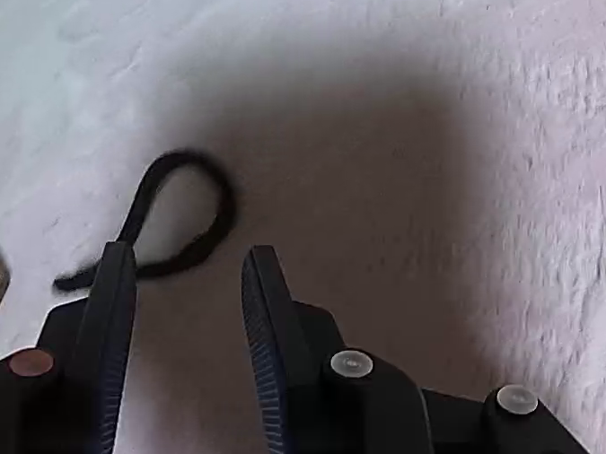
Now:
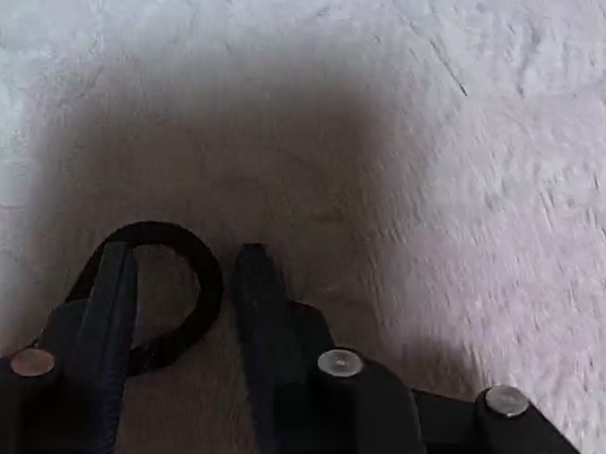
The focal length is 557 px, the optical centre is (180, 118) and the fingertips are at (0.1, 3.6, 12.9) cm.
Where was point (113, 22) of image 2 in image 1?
[146, 6]
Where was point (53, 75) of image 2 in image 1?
[105, 54]
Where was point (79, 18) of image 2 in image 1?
[120, 6]
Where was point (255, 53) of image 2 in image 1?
[250, 13]
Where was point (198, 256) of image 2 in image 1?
[216, 173]
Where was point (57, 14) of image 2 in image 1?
[104, 6]
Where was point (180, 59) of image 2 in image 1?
[197, 27]
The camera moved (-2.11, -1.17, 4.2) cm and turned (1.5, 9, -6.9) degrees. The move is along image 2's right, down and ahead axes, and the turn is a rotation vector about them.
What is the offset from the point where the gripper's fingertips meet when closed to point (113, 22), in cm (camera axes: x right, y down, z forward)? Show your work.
Match in image 1: (146, 6)
Lens distortion: small
With the camera's turn undone = (146, 6) rotated by (-1.5, -9, 6.9) degrees = (70, 10)
Parallax in x = 70 - 113 = -43 px
Pixels from centre = 70 - 180 = -110 px
Depth = (focal length * move right - pixels from centre * move ahead) / parallax = (557 * (-2.11) - (-110) * 4.2) / (-43) = (-1175.27 - (-462)) / (-43) = -713.27 / (-43) = 16.6 cm
Right of the camera = (x - centre x) * depth / focal length = (113 - 180) * 16.6 / 557 = -2.0 cm
Down from the camera = (y - centre y) * depth / focal length = (22 - 118) * 16.6 / 557 = -2.9 cm
From the fingertips = (right, down, depth) - fingertips = (-2.0, -2.9, 16.6) - (0.1, 3.6, 12.9) = (-2.1, -6.5, 3.7) cm
Between the fingers? no
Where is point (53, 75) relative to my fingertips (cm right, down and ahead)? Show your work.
Match in image 1: (105, 54)
Lens distortion: small
With the camera's turn undone = (105, 54) rotated by (-1.5, -9, 6.9) degrees = (22, 53)
Parallax in x = 22 - 53 = -31 px
Pixels from centre = 22 - 180 = -158 px
Depth = (focal length * move right - pixels from centre * move ahead) / parallax = (557 * (-2.11) - (-158) * 4.2) / (-31) = (-1175.27 - (-663.6)) / (-31) = -511.67 / (-31) = 16.5 cm
Right of the camera = (x - centre x) * depth / focal length = (53 - 180) * 16.5 / 557 = -3.8 cm
Down from the camera = (y - centre y) * depth / focal length = (75 - 118) * 16.5 / 557 = -1.3 cm
From the fingertips = (right, down, depth) - fingertips = (-3.8, -1.3, 16.5) - (0.1, 3.6, 12.9) = (-3.9, -4.9, 3.6) cm
Between the fingers? no
